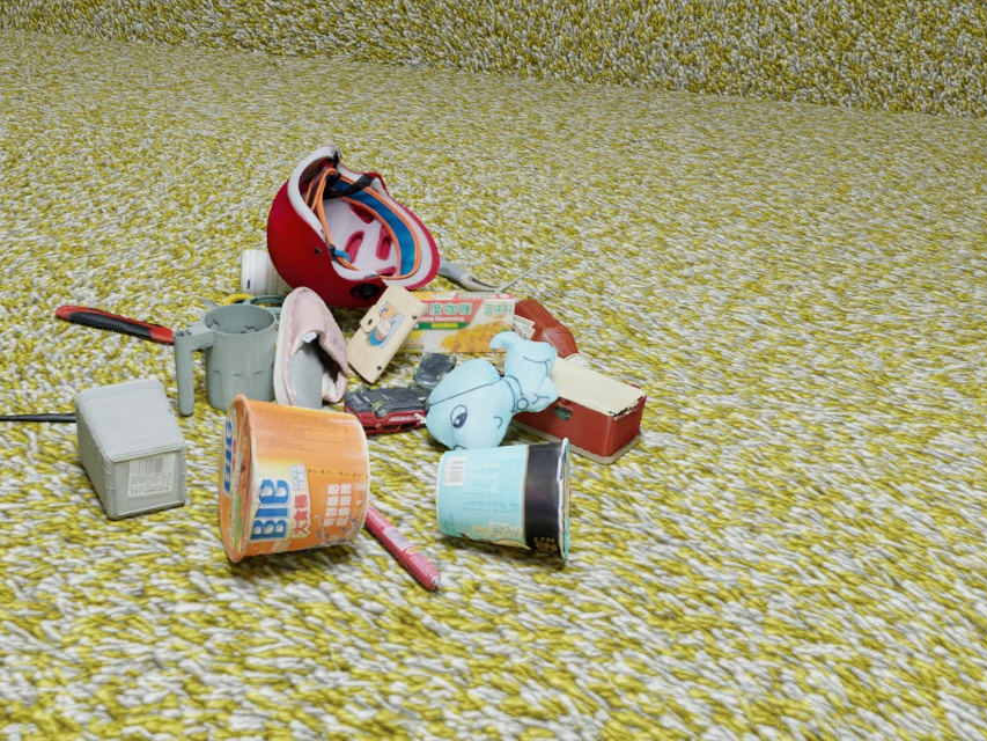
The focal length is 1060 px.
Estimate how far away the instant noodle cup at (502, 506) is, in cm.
100.3
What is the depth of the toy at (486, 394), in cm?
115.8
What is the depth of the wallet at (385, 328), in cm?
131.2
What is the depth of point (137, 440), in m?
1.00
